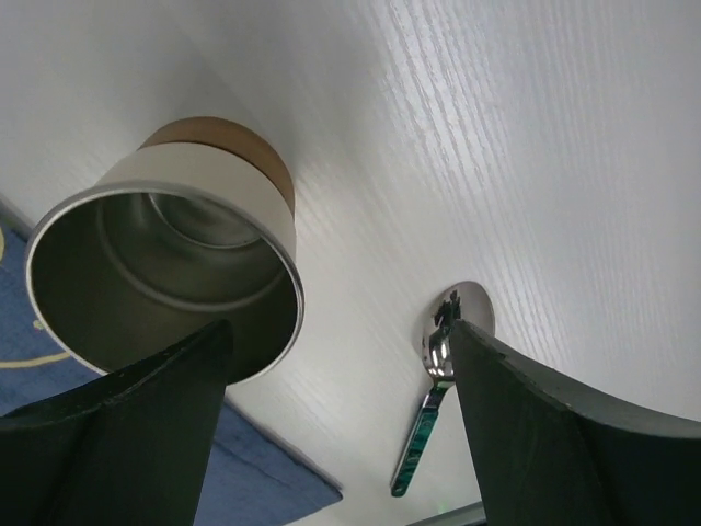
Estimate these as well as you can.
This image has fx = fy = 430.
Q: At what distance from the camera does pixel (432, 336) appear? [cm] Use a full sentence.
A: The estimated depth of pixel (432, 336) from the camera is 25.3 centimetres.
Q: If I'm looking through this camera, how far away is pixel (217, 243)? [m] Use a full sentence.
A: Relative to the camera, pixel (217, 243) sits at a depth of 0.205 metres.
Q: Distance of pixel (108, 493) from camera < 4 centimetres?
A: no
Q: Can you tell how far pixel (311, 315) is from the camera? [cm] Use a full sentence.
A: In this image, the depth of pixel (311, 315) is roughly 23.8 centimetres.
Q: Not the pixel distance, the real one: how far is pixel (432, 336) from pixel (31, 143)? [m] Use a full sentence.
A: The distance from pixel (432, 336) to pixel (31, 143) is 0.216 metres.
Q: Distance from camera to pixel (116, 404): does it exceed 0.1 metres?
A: no
